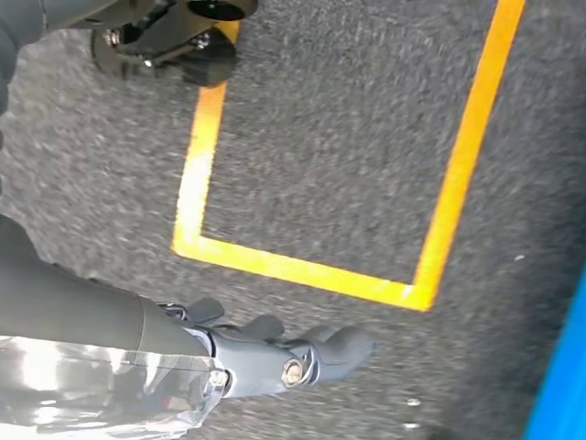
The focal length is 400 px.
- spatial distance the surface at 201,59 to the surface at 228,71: 0.060 m.
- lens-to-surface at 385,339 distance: 0.969 m.
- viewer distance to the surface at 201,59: 0.788 m.
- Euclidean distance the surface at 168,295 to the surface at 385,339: 0.528 m.
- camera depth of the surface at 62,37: 0.785 m.
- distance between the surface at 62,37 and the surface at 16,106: 0.174 m.
